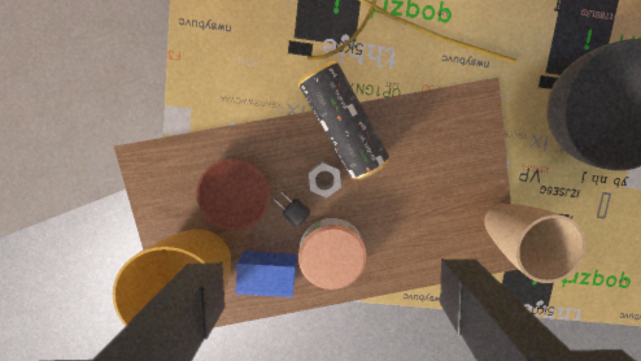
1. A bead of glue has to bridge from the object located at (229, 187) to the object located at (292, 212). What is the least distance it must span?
Roughly 0.5 centimetres
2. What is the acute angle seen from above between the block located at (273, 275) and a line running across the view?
Roughly 5°
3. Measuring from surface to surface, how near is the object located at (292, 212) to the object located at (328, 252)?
Roughly 1.5 centimetres
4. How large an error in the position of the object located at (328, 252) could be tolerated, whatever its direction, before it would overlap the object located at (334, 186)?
Roughly 3.2 centimetres
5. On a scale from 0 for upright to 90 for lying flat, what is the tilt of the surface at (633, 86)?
Roughly 37°
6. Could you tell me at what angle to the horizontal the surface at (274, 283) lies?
Roughly 0°
